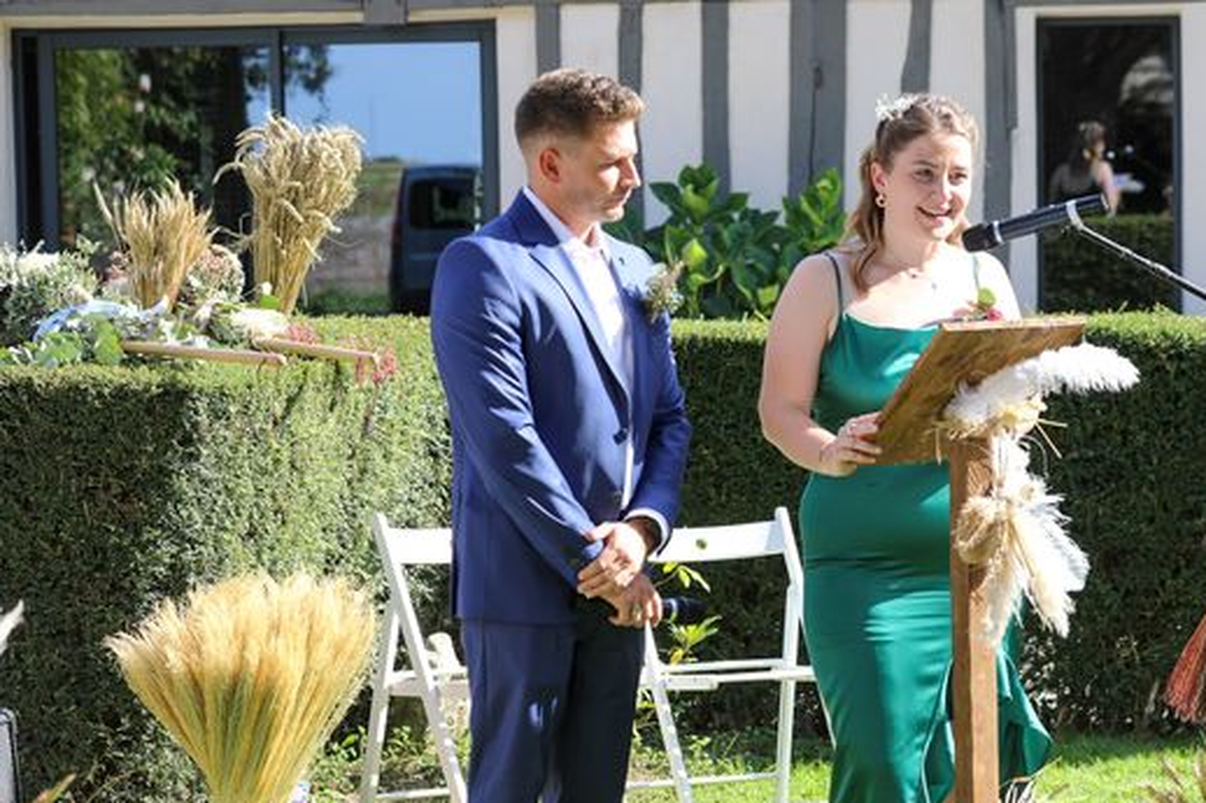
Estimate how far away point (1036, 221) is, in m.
8.088
